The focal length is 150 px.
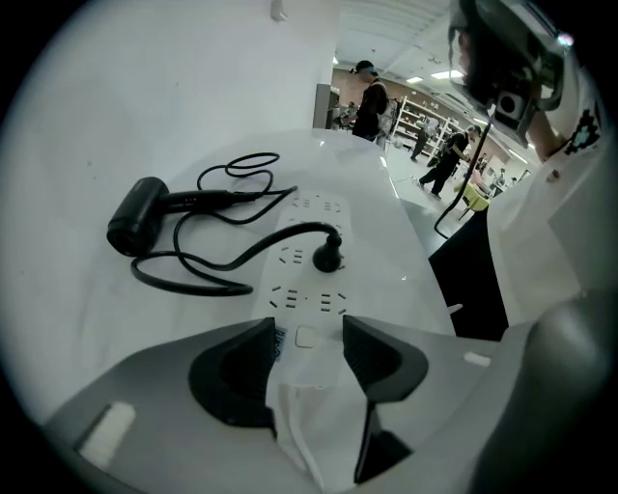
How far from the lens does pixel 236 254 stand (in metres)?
0.178

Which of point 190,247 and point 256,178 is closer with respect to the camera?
point 190,247

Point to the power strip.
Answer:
[309, 206]

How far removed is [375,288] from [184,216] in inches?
12.41

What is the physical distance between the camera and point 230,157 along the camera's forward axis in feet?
1.192

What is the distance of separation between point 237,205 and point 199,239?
0.089m

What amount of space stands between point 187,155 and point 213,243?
0.329 m

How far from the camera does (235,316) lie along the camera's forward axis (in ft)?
0.445

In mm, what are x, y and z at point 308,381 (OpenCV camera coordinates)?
(-1, 119, 100)

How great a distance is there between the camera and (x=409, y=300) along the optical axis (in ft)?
0.530

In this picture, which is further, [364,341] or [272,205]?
[272,205]

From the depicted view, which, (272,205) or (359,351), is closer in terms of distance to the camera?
(359,351)

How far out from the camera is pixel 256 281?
0.159 m

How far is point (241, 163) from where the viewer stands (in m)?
0.341

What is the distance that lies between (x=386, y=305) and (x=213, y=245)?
239 mm

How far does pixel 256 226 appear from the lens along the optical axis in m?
0.211

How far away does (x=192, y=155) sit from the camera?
30.3 centimetres

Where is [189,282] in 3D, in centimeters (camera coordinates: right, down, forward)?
(-14.8, 4.5, 14.7)
